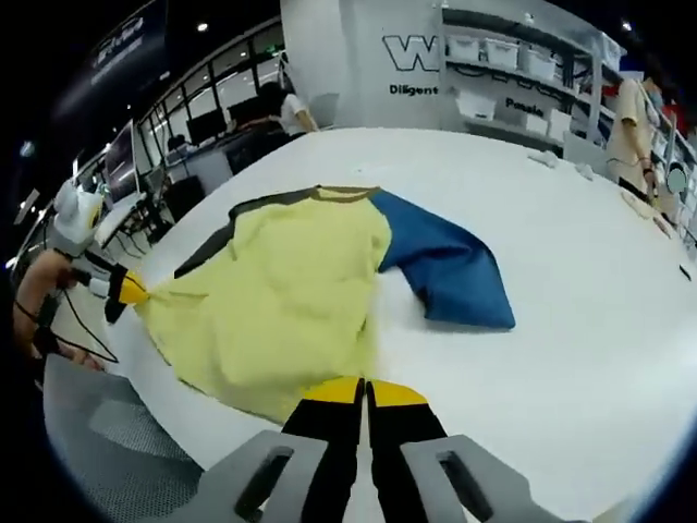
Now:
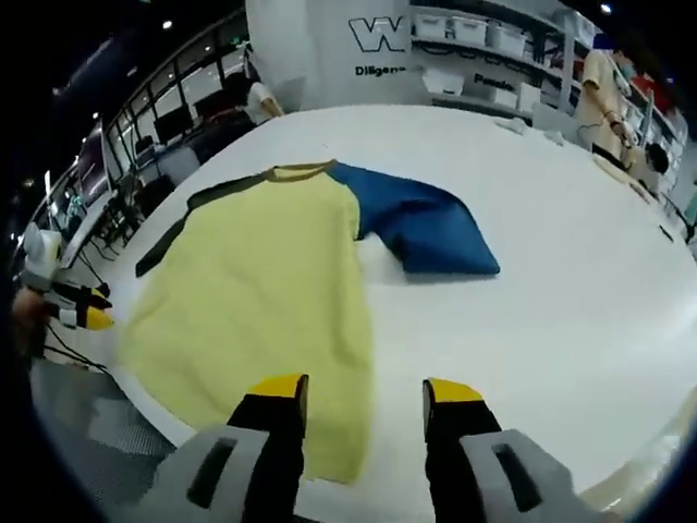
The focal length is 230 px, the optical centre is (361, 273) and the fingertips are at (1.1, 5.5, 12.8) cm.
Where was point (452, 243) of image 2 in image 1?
[475, 292]
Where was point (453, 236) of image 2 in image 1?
[477, 285]
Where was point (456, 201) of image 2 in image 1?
[484, 248]
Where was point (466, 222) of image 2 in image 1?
[491, 272]
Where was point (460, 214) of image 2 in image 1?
[486, 263]
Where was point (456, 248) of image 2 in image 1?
[478, 298]
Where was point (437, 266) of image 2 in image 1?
[458, 316]
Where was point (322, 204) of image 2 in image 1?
[360, 230]
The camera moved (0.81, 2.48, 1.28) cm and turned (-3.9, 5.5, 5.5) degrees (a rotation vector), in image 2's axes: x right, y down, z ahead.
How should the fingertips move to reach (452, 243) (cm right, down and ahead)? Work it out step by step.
In image 1: (475, 292)
Lens distortion: too large to triangulate
Estimated depth ≈ 21.8 cm
Right of the camera ≈ 9.2 cm
Down from the camera ≈ -3.0 cm
Offset = (right, down, depth) - fingertips = (9.2, -3.0, 21.8) - (1.1, 5.5, 12.8) = (8.1, -8.5, 9.0) cm
Is that point where the fingertips would close? no
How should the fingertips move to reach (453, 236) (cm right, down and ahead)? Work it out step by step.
In image 1: (477, 285)
Lens distortion: too large to triangulate
Estimated depth ≈ 22.4 cm
Right of the camera ≈ 9.6 cm
Down from the camera ≈ -3.8 cm
Offset = (right, down, depth) - fingertips = (9.6, -3.8, 22.4) - (1.1, 5.5, 12.8) = (8.5, -9.3, 9.6) cm
Is that point where the fingertips would close? no
